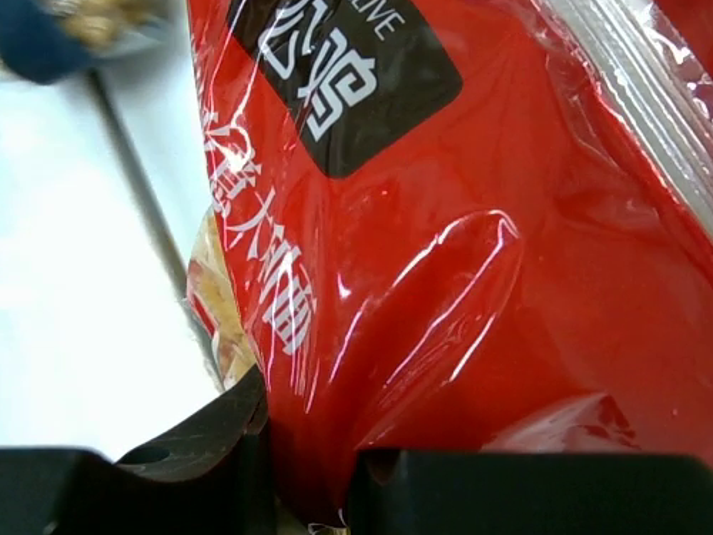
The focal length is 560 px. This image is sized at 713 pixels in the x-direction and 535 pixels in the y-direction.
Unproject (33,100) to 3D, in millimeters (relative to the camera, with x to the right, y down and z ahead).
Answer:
(-241, -125, 410)

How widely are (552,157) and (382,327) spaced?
0.130 ft

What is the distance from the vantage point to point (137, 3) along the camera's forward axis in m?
0.29

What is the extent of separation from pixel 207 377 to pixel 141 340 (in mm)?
70

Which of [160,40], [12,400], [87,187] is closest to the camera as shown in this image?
[160,40]

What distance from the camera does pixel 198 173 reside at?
0.34m

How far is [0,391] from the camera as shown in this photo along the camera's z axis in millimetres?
595

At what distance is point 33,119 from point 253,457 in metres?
0.44

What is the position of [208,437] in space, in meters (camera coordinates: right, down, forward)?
(-0.022, 0.025, 0.080)

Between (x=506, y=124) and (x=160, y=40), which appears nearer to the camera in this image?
(x=506, y=124)

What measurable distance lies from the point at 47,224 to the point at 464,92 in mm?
438

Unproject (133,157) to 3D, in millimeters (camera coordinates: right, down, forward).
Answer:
(-148, -73, 368)

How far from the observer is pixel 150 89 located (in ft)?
1.12

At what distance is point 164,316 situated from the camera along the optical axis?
38.3 centimetres

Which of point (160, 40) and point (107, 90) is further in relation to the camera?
point (107, 90)

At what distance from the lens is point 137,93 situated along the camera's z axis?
35.0 centimetres

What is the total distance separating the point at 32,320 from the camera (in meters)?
0.51

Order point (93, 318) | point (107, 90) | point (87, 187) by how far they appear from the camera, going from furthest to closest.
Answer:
point (93, 318) → point (87, 187) → point (107, 90)

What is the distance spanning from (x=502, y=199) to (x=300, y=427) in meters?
0.05

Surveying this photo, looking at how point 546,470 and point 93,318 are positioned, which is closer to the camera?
point 546,470

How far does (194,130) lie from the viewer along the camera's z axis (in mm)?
329

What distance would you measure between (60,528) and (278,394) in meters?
0.06

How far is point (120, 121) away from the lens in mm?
367
